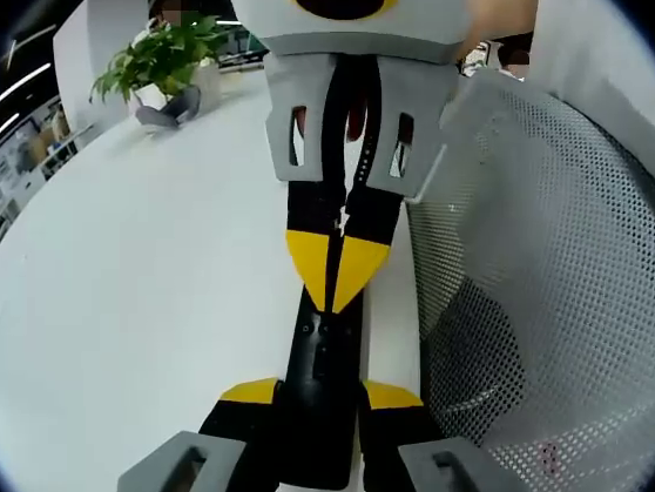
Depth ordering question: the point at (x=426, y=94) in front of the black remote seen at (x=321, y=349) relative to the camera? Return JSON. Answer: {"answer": true}
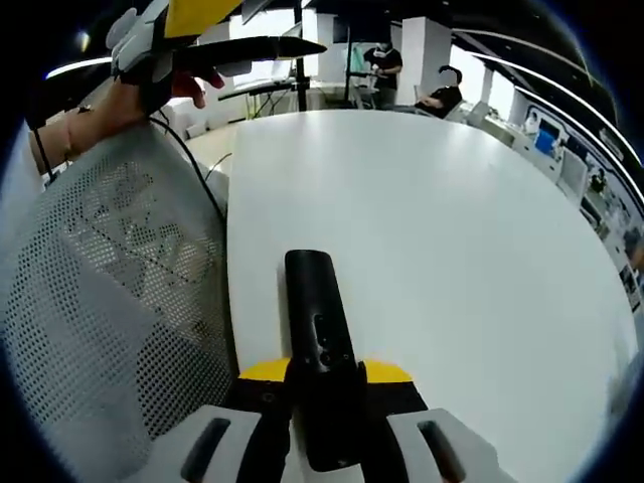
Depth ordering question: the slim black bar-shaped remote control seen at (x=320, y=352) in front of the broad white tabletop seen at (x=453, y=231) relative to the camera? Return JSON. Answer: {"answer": true}
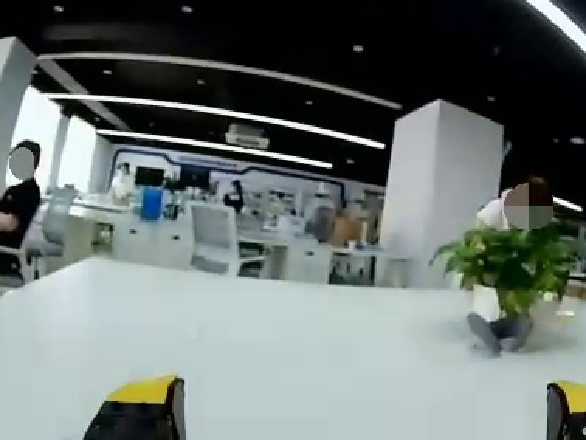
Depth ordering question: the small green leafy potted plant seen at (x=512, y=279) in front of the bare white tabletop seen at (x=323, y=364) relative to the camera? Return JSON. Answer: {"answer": false}
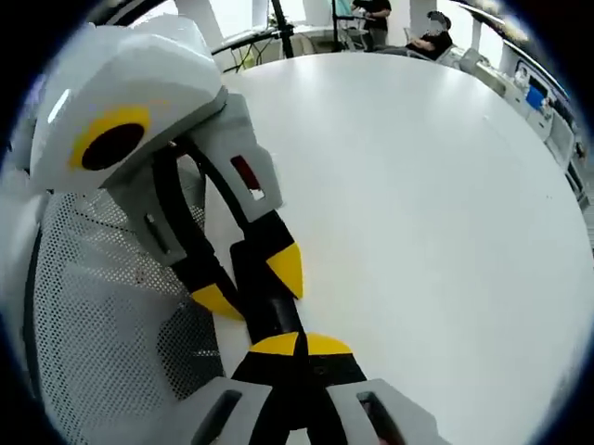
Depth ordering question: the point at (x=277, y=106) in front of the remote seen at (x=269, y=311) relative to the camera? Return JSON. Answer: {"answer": false}
